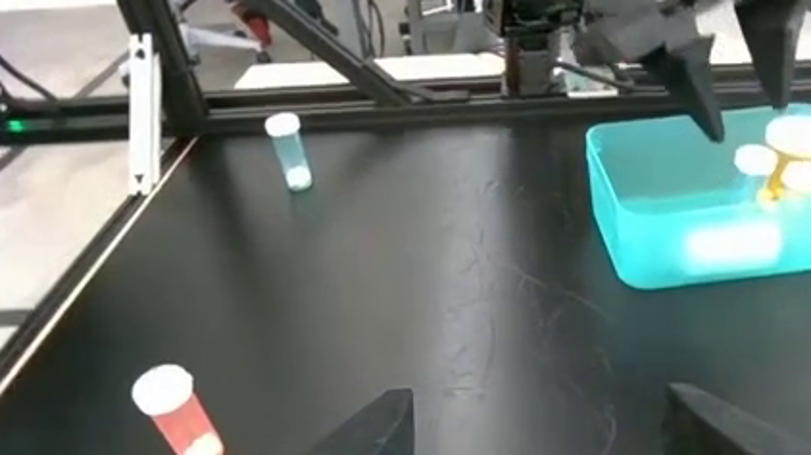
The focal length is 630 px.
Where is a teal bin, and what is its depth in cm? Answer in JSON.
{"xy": [740, 212], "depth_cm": 38.9}
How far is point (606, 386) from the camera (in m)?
0.37
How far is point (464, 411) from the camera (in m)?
0.37
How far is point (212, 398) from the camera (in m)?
0.39
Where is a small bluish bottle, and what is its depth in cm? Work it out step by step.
Pixel: (279, 123)
Edge pixels: (280, 113), (296, 190)
Span in pixels = sqrt((296 - 280)^2 + (190 - 113)^2) = 79 px
Actual span ≈ 6.7 cm
Distance = focal length * actual span / span in pixels = 630 * 6.7 / 79 = 53.4 cm
